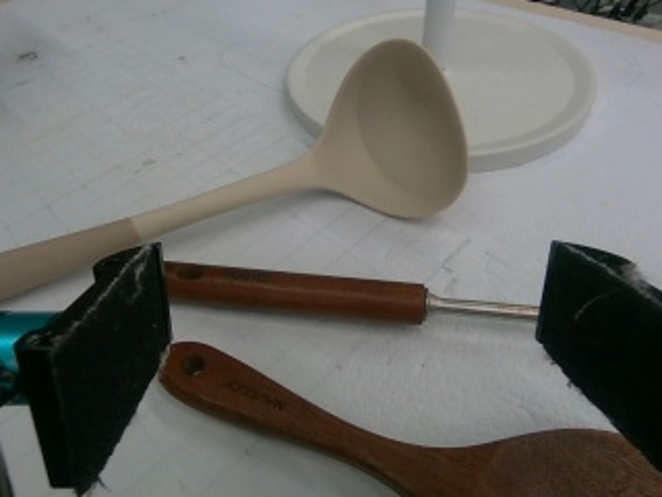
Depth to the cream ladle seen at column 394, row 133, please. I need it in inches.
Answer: 9.2 inches
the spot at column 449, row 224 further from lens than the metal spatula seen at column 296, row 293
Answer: Yes
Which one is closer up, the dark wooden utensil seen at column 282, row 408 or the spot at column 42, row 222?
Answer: The dark wooden utensil seen at column 282, row 408
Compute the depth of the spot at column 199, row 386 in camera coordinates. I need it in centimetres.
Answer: 16.6 centimetres
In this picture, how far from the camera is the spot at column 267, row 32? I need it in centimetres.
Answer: 40.5 centimetres
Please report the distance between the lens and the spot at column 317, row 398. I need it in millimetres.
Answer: 176 millimetres
